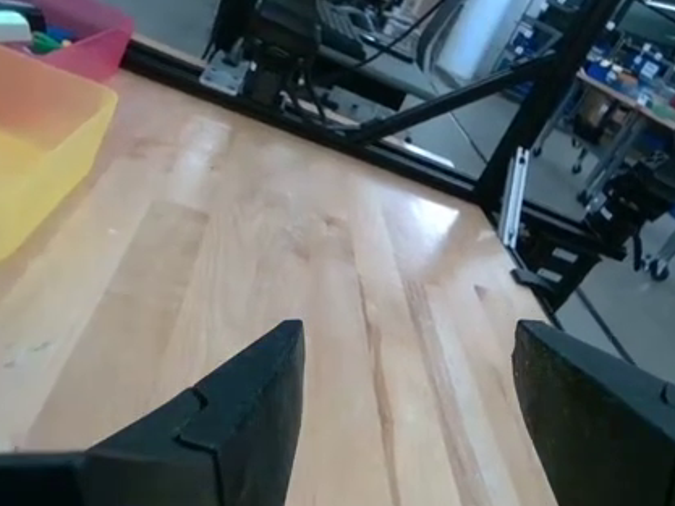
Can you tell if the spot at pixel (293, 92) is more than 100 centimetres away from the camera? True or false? false
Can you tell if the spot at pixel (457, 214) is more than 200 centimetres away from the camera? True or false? false
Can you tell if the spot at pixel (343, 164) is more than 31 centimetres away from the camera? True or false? true
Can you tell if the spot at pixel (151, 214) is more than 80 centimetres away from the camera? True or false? false
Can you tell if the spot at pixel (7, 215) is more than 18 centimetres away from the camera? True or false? true
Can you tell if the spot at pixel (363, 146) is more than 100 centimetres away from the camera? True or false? false
